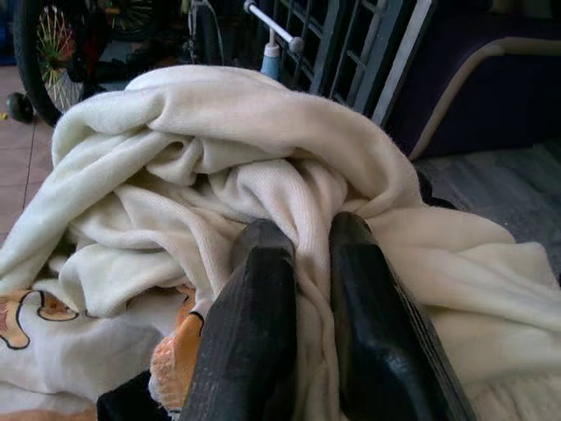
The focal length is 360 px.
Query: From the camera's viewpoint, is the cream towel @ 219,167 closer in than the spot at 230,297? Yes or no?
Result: no
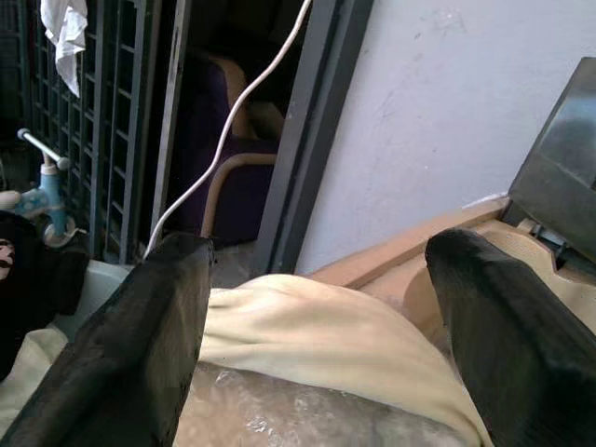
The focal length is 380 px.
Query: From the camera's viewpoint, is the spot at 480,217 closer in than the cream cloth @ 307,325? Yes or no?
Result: no
